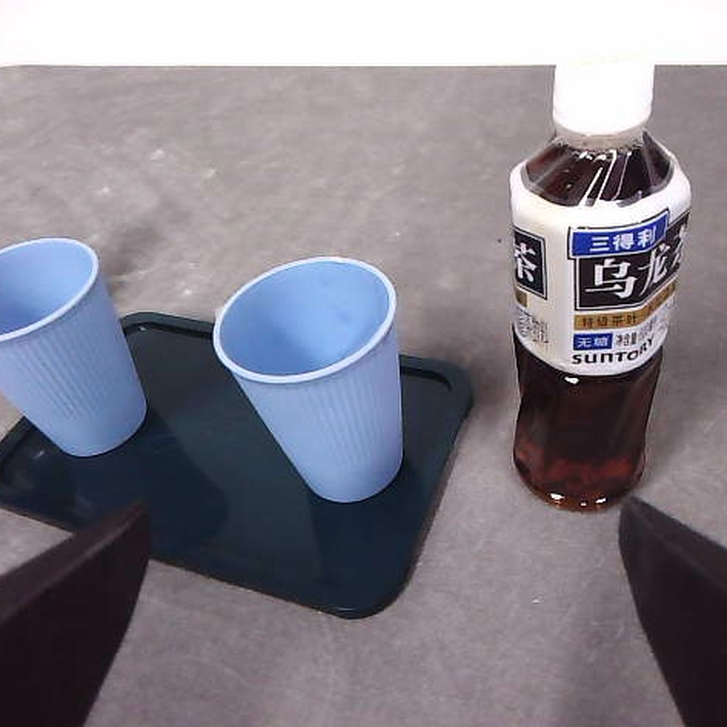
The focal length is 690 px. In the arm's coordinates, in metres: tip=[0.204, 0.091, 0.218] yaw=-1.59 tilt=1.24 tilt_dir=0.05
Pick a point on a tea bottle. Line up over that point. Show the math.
Tea bottle: at (595, 326)
Where the gripper would land: below the image
Offset right in the image ≈ 0.064 m
Offset up in the image ≈ 0.125 m
Image right, in the arm's axes = (cos(yaw), sin(yaw)) = (cos(-1.59), sin(-1.59)) = (-0.019, -1.000)
Image up, in the arm's axes = (-sin(yaw), cos(yaw)) = (1.000, -0.019)
Move = offset right × image right + offset up × image up = 0.064 × (-0.019, -1.000) + 0.125 × (1.000, -0.019) = (0.124, -0.066) m
Target = tip + move = (0.204, 0.091) + (0.124, -0.066) = (0.328, 0.025) m
Distance to move = √(0.124² + (-0.066)²) = 0.140 m
Lined up before the move (within 0.02 m)? 0.140 ≥ 0.02, so no
